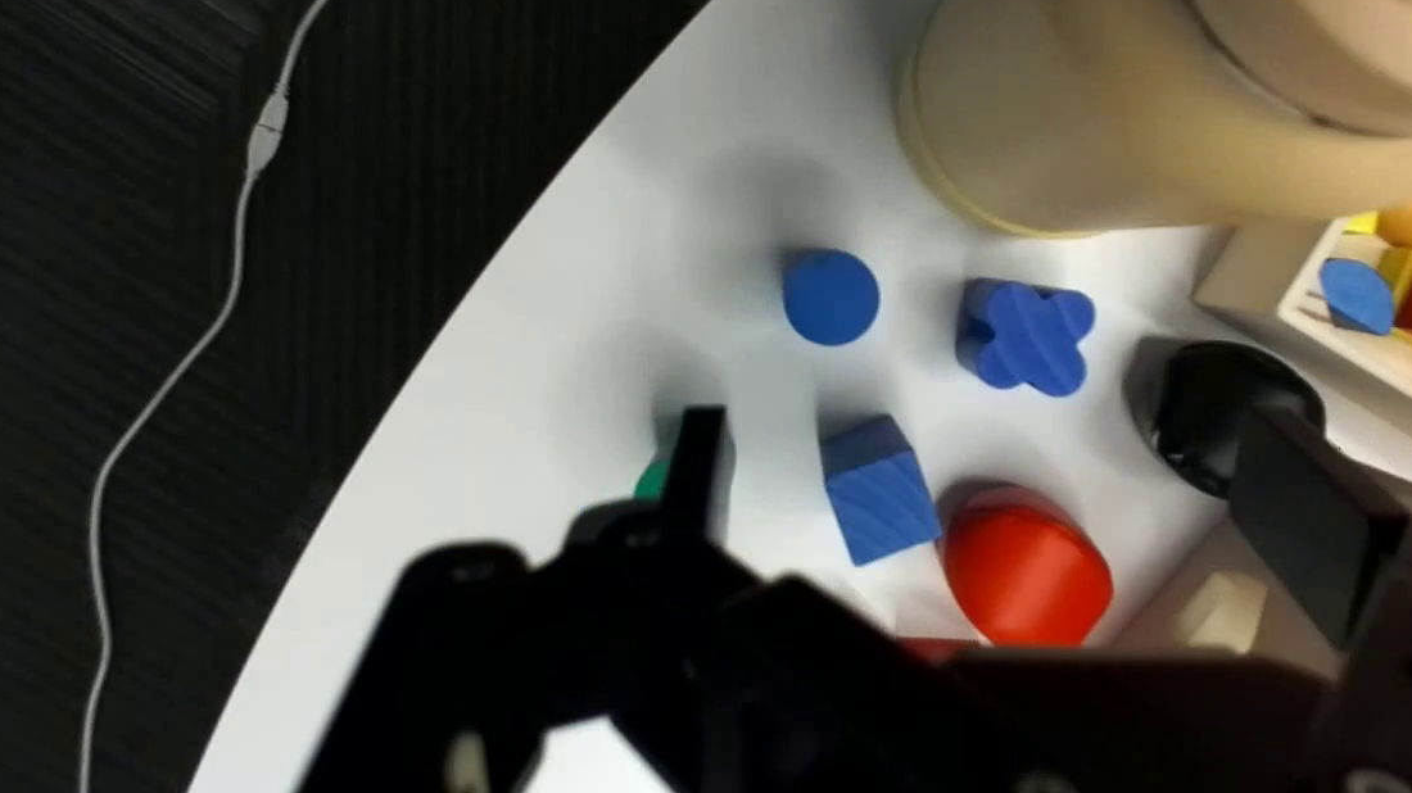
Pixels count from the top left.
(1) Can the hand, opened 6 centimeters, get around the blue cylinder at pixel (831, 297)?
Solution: yep
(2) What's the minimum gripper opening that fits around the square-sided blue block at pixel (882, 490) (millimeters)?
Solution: Somewhere near 29 millimeters.
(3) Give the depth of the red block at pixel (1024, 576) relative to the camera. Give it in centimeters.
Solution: 30.8 centimeters.
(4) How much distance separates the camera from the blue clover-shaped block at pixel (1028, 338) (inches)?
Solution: Maybe 12.1 inches.
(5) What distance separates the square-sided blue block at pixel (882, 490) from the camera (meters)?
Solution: Somewhere near 0.290 meters.
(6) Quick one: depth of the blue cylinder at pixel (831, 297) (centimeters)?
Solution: 28.2 centimeters.
